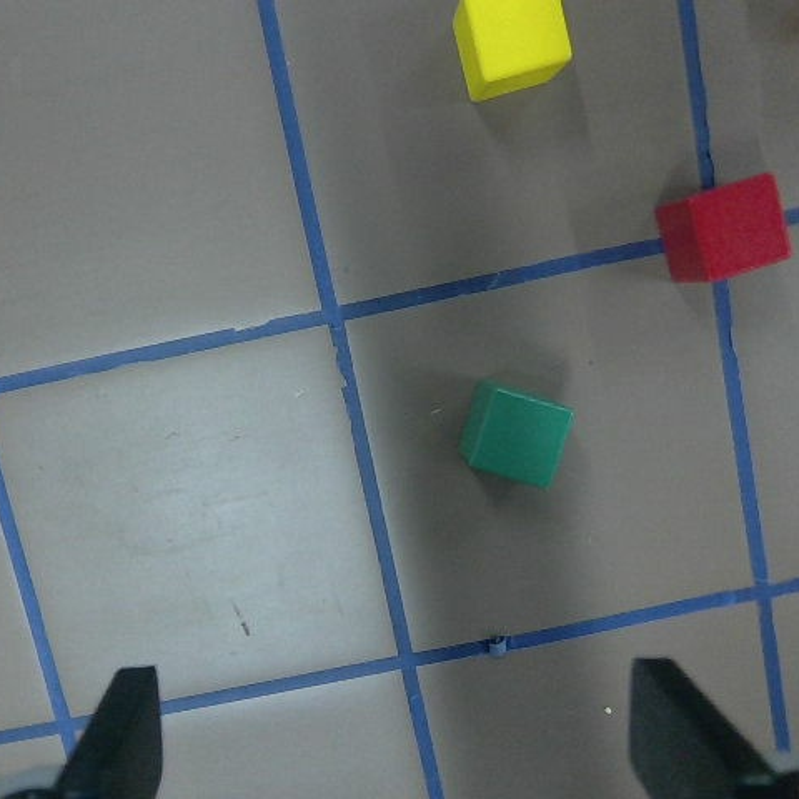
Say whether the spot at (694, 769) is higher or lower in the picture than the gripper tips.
Lower
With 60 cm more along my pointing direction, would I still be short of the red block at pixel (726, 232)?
No
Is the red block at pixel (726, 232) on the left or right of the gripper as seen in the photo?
right
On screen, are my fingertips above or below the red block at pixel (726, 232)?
Below
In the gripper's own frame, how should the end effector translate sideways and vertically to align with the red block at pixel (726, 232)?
Right: 20.6 cm; up: 12.1 cm
